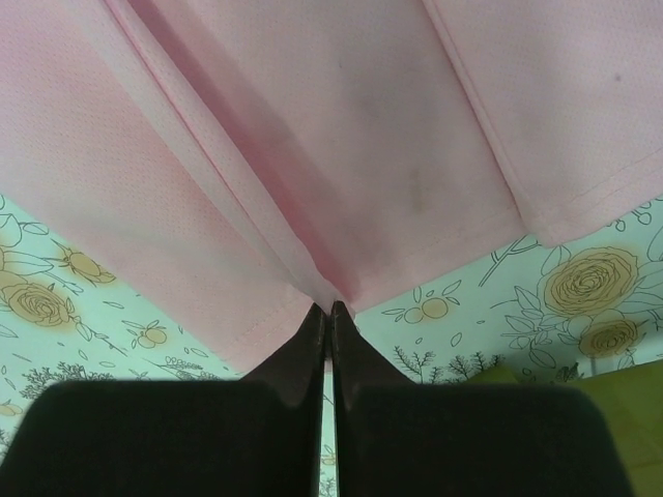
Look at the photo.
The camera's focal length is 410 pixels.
I want to know how far the spot at pixel [76, 377] is from the camera. Roughly is fine. around 0.21 metres
how far between the spot at pixel [34, 387] and the spot at pixel [606, 387]
Roughly is fine. around 0.28 metres
Report the point-to-point distance between the spot at pixel [218, 134] and the spot at pixel [529, 324]. Roughly is fine. around 0.16 metres
